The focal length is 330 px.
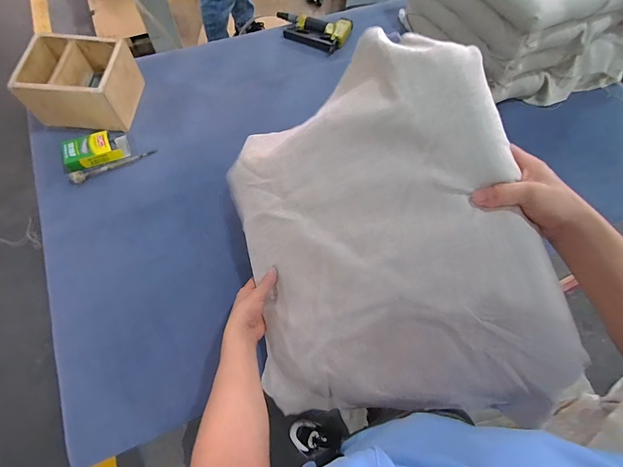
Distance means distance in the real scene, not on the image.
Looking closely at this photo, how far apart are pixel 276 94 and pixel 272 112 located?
2.42 inches

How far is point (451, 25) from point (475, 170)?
754 millimetres

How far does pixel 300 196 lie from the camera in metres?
0.574

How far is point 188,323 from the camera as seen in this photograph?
2.325 feet

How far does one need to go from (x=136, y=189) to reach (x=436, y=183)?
0.709m

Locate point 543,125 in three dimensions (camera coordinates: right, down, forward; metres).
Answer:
(0.713, -0.333, 1.009)

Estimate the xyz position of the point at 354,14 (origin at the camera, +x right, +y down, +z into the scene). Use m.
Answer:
(0.152, -0.772, 1.156)

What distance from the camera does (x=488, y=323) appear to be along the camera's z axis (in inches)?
16.74

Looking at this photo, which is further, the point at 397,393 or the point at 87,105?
the point at 87,105

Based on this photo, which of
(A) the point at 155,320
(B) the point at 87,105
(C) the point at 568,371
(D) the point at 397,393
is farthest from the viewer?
(B) the point at 87,105

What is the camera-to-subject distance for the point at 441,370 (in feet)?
1.555

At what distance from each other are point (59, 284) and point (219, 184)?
15.92 inches

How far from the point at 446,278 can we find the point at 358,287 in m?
0.141

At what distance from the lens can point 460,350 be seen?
0.452 m

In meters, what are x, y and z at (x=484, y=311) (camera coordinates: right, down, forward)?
(0.225, 0.101, 0.428)

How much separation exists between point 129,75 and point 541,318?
1.015 m

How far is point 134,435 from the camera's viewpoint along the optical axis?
1.997 ft

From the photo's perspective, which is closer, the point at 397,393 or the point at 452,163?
the point at 452,163

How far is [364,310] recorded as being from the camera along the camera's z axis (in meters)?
0.541

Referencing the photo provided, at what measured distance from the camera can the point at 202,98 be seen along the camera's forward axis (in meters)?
0.911

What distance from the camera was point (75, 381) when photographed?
645 mm

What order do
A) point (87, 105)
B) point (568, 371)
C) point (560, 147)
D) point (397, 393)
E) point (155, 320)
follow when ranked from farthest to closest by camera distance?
point (560, 147), point (87, 105), point (155, 320), point (397, 393), point (568, 371)

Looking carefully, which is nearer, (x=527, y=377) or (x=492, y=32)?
(x=527, y=377)
